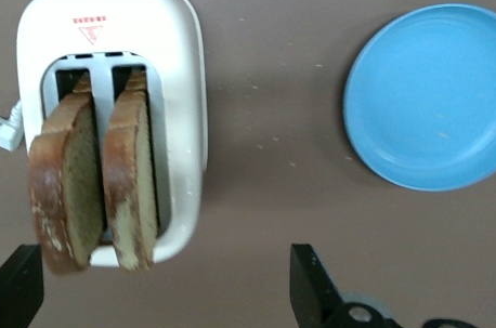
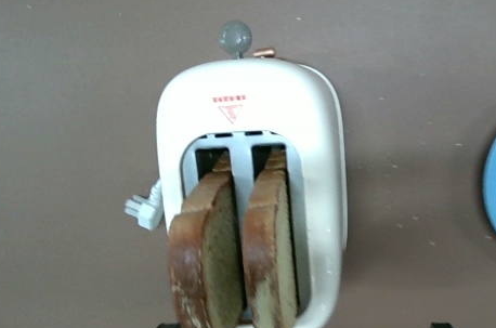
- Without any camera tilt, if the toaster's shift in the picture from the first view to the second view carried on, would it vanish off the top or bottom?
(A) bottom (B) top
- A
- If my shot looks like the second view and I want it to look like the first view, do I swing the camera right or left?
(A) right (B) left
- A
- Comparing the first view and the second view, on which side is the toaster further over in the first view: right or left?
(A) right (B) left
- B
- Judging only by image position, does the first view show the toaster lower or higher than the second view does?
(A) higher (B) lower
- A
